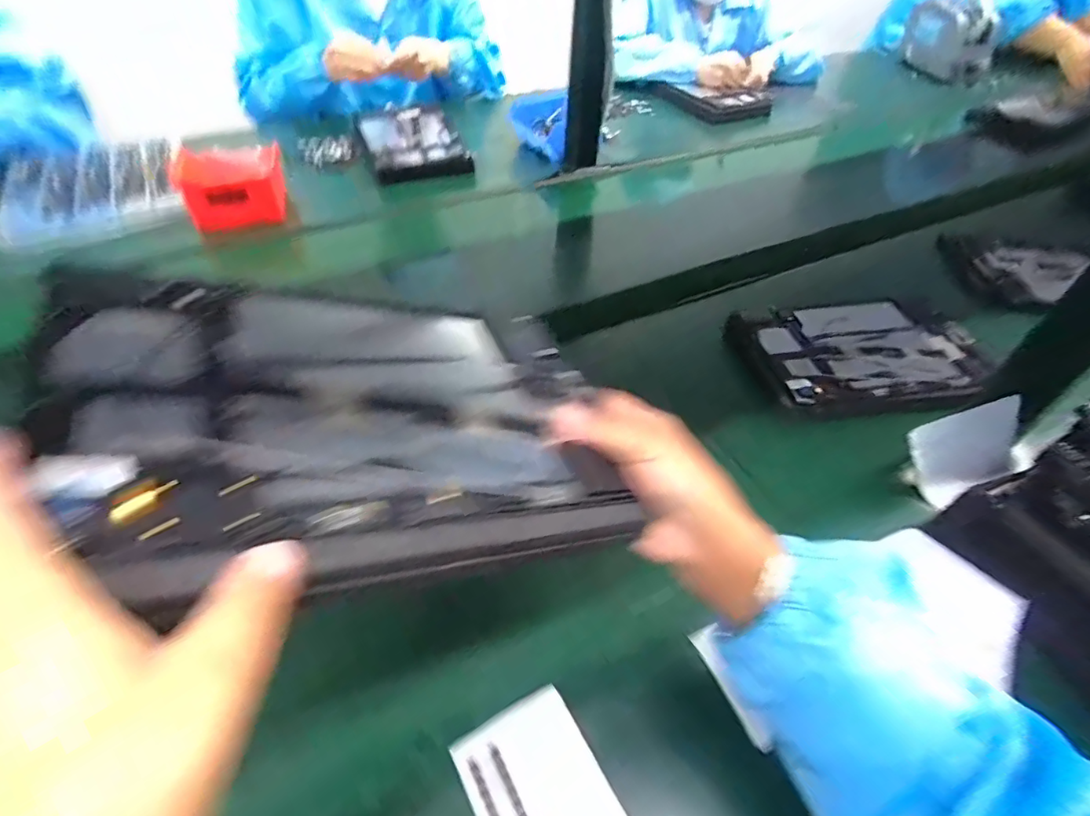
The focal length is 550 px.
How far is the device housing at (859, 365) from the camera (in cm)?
59.8
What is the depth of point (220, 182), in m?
0.700
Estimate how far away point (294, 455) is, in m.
0.238
